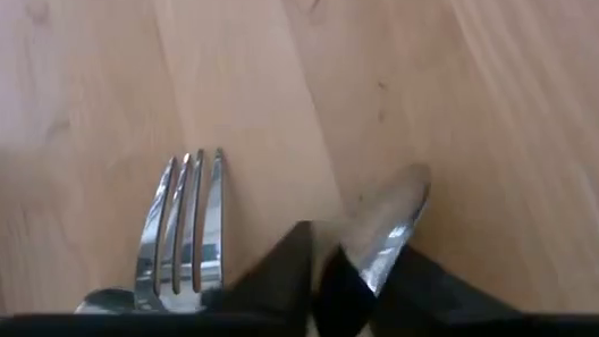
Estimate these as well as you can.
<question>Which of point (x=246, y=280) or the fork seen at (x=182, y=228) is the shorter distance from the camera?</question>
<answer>point (x=246, y=280)</answer>
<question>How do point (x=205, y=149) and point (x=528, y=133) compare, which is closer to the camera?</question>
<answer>point (x=528, y=133)</answer>
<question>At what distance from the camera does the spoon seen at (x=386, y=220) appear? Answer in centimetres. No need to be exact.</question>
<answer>8</answer>
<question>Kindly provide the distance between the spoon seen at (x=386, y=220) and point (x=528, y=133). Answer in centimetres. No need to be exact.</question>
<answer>5</answer>
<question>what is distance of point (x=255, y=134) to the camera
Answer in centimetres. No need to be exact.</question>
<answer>11</answer>
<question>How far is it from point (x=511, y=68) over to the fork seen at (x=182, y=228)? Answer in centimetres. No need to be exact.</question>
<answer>10</answer>
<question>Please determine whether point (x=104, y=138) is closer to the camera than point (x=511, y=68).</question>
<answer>no</answer>
